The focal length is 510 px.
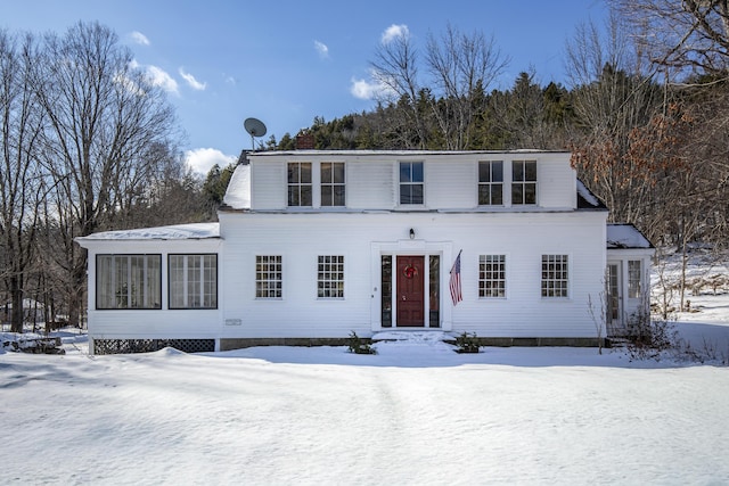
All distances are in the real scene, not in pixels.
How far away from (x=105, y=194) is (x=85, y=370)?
20.1m

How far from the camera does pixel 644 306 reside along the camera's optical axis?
15.5 meters

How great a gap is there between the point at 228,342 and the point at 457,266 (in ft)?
23.0

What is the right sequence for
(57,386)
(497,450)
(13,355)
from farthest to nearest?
1. (13,355)
2. (57,386)
3. (497,450)

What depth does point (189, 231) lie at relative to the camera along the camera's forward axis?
15.5 metres

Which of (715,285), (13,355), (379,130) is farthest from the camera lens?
(379,130)

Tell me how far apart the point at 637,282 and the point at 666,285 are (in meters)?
13.1

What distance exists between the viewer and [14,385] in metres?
8.41

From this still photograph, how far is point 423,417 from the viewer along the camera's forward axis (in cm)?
728

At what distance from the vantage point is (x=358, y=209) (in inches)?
593

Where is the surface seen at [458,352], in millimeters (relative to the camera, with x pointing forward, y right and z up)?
(13750, 2520, -2933)

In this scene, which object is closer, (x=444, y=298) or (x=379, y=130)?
(x=444, y=298)

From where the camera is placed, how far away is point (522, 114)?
36031mm

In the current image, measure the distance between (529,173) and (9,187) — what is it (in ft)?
80.7

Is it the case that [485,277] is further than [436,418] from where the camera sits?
Yes

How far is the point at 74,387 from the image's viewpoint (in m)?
8.54

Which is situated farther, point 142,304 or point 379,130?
point 379,130

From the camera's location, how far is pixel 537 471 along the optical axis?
5.25 m

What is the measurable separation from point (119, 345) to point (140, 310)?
1.34m

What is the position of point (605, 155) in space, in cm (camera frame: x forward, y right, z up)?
(970, 456, 166)

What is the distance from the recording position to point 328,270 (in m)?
15.0

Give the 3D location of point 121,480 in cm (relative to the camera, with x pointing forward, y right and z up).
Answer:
(497, -236, -231)

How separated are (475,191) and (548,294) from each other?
145 inches
